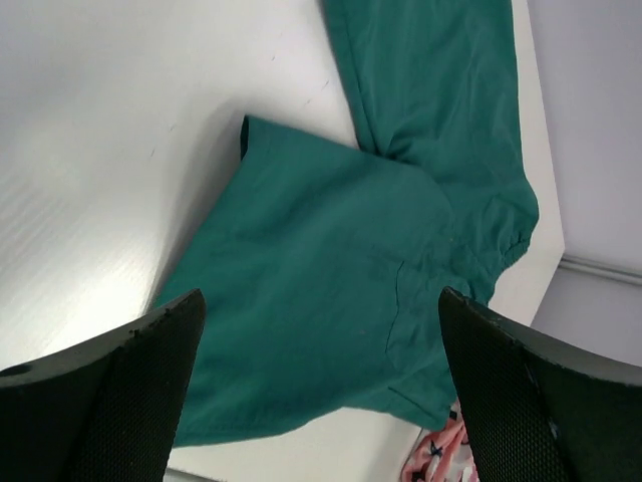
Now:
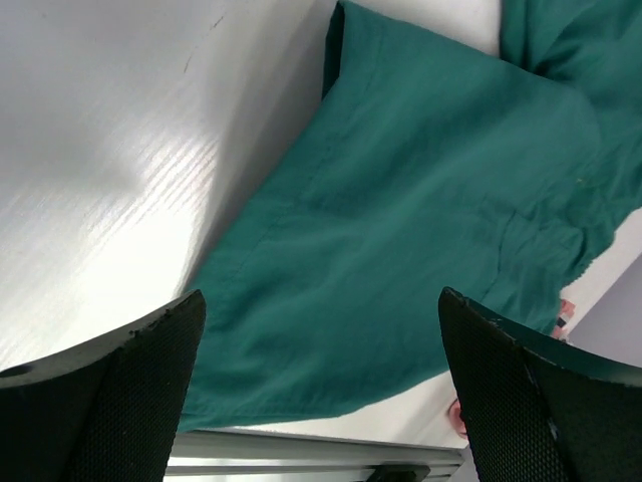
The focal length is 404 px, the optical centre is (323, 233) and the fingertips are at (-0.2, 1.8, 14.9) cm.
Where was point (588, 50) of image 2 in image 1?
[418, 145]
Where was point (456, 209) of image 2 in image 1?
[350, 251]
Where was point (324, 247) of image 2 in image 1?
[251, 273]
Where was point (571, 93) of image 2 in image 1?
[410, 169]
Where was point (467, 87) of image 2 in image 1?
[336, 163]
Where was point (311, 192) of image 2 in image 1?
[237, 227]
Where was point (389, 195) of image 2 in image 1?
[293, 231]
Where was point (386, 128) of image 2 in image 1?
[283, 185]
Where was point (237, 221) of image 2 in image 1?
[187, 251]
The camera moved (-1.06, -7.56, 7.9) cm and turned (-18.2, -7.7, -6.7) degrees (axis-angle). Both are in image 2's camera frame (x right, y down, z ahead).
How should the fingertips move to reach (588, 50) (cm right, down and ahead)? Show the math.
Same point in image 1: (418, 145)
Lens distortion: small
With the camera's turn undone = (418, 145) rotated by (18.2, 7.7, 6.7) degrees = (515, 5)
Parallax in x = 515 − 588 = -73 px
Pixels from centre = 515 − 323 = 192 px
Depth = (focal length × move right − pixels from centre × move ahead) / parallax = (404 × (-1.06) − 192 × 7.9) / (-73) = (-428.24 − 1516.8) / (-73) = -1945.04 / (-73) = 26.6 cm
Right of the camera ≈ 17.4 cm
Down from the camera ≈ -11.9 cm
From the fingertips = (right, down, depth) − fingertips = (17.4, -11.9, 26.6) − (-0.2, 1.8, 14.9) = (17.6, -13.7, 11.7) cm
Between the fingers? no
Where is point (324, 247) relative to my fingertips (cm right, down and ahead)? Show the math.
Same point in image 1: (251, 273)
Lens distortion: small
With the camera's turn undone = (251, 273) rotated by (18.2, 7.7, 6.7) degrees = (309, 138)
Parallax in y = 138 − 247 = -109 px
Pixels from centre = 138 − 233 = -95 px
Depth = (focal length × move down − pixels from centre × move ahead) / parallax = (404 × (-7.56) − (-95) × 7.9) / (-109) = (-3054.24 − (-750.5)) / (-109) = -2303.74 / (-109) = 21.1 cm
Right of the camera = (x − centre x) × depth / focal length = (324 − 323) × 21.1 / 404 = 0.1 cm
Down from the camera = (y − centre y) × depth / focal length = (247 − 233) × 21.1 / 404 = 0.7 cm
From the fingertips = (right, down, depth) − fingertips = (0.1, 0.7, 21.1) − (-0.2, 1.8, 14.9) = (0.3, -1.1, 6.2) cm
Between the fingers? no
